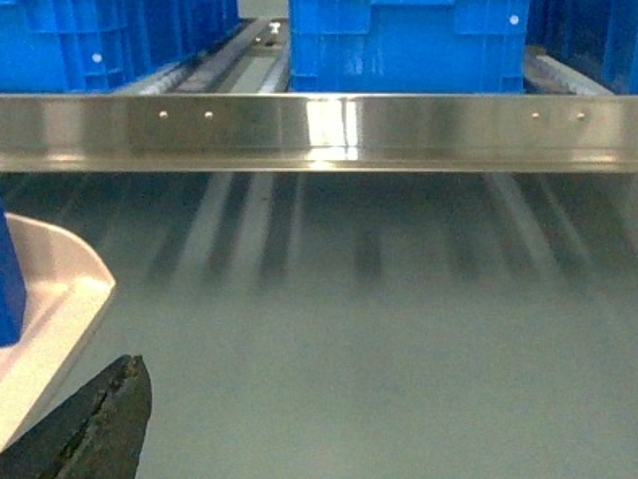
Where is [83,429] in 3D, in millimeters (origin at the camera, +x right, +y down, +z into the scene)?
(-29, 24, 82)

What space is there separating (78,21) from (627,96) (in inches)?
27.49

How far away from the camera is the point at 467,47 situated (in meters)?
0.844

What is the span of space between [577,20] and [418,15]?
233 mm

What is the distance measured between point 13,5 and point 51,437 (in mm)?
908

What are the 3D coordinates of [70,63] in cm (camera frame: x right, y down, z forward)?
(-33.5, -23.8, 88.6)

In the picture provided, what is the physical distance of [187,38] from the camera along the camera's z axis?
1165 millimetres

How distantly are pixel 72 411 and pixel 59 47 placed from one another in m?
0.894

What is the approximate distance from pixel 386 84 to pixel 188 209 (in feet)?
2.121

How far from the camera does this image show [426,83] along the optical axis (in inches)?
34.03

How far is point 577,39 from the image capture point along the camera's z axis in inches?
34.95

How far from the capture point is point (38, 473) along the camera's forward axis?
0.075 metres

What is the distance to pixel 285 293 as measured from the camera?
113.5 cm

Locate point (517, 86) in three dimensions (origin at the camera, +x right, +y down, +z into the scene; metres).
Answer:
(0.262, -0.202, 0.851)

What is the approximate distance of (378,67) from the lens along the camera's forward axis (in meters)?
0.853

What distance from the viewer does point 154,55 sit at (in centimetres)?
104.2

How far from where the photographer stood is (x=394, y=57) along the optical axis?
2.782 ft

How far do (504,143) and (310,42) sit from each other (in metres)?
0.282
